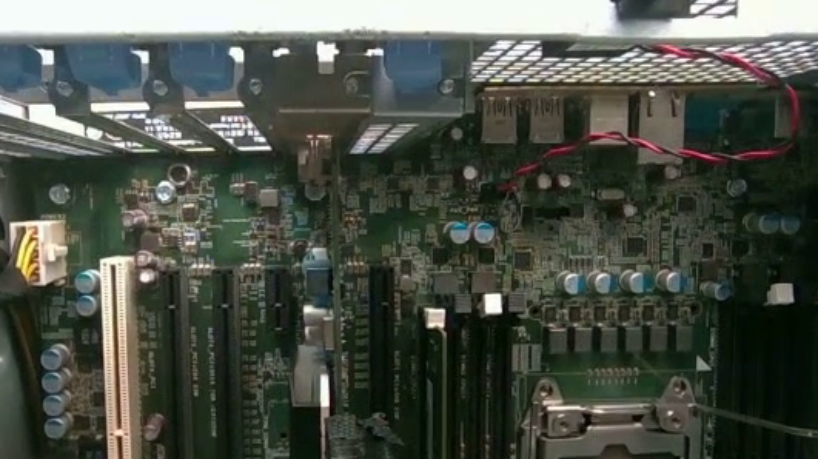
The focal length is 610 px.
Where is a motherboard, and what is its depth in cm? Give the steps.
Pixel: (509, 325)
Opposite edges: (42, 307), (718, 328)
Apparent size = sqrt((718 - 42)**2 + (328 - 307)**2) = 676 px
True size ~ 27.4 cm
Distance from the camera = focal length * true size / apparent size = 610 * 27.4 / 676 = 24.7 cm
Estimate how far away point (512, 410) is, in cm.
24.6
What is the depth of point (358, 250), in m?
0.242
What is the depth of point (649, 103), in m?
0.211
